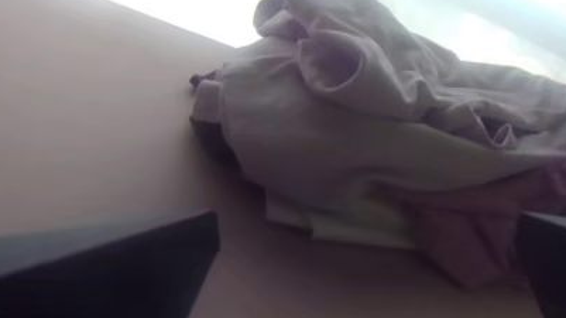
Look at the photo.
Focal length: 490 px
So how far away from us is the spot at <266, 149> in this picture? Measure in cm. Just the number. 29.2
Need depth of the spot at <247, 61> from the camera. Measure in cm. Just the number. 32.1
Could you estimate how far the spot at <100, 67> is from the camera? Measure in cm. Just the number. 40.5
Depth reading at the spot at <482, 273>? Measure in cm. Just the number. 31.5
